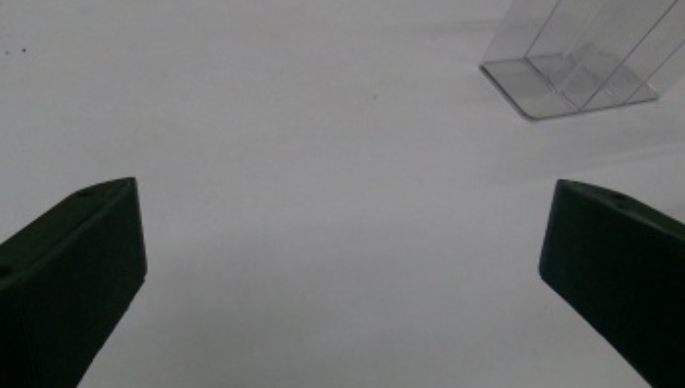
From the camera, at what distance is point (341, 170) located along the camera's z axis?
0.22m

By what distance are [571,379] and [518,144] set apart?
5.26 inches

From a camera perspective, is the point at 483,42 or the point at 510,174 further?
the point at 483,42

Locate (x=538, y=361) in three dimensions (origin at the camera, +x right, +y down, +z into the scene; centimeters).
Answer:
(7.9, 6.8, 17.8)

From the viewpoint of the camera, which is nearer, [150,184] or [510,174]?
[150,184]

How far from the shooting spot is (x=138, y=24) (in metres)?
0.26

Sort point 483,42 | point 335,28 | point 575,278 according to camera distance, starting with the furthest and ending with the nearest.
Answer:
1. point 483,42
2. point 335,28
3. point 575,278

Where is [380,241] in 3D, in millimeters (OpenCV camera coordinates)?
(17, 22, 198)

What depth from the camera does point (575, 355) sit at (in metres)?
0.18

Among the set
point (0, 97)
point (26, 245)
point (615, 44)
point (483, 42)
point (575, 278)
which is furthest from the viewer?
point (483, 42)

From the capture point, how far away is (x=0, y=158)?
182mm

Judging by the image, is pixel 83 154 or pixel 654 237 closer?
pixel 654 237

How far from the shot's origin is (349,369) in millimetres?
160

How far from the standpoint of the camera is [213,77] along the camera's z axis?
0.24 meters

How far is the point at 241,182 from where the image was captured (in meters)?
0.20

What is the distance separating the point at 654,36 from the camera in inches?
9.74

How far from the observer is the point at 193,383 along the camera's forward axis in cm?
14.5

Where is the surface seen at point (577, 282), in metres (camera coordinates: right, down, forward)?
(0.049, 0.019, 0.093)

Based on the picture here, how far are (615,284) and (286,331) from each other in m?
0.11

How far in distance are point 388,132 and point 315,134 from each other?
0.04m

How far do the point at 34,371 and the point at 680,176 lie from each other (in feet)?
1.08

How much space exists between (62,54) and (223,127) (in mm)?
106

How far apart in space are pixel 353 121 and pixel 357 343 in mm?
126
